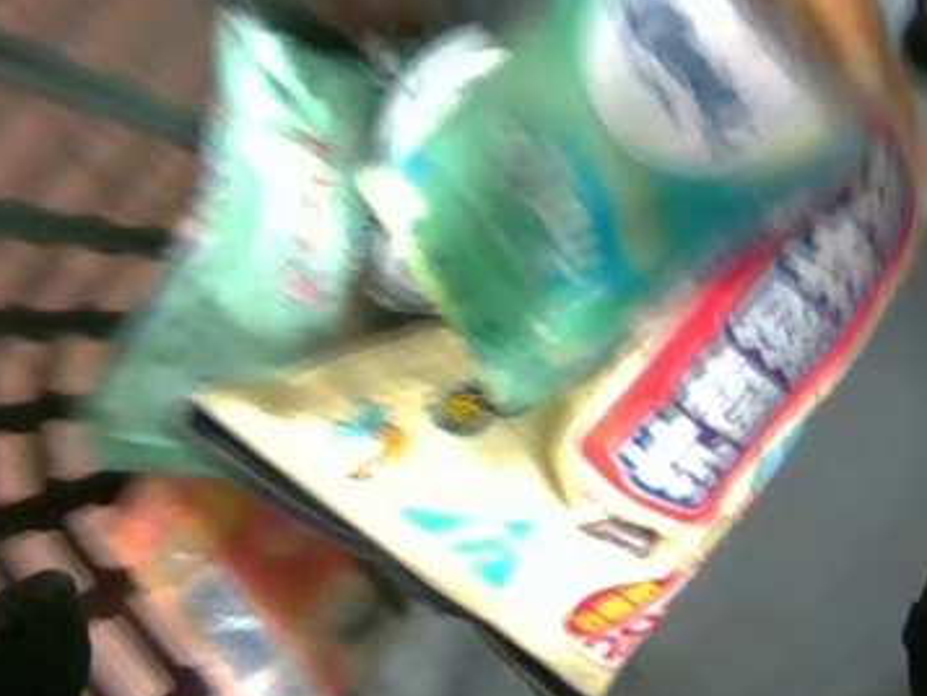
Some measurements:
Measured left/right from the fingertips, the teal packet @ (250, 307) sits 58 millimeters left.
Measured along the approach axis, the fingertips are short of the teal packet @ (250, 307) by 117 millimeters.
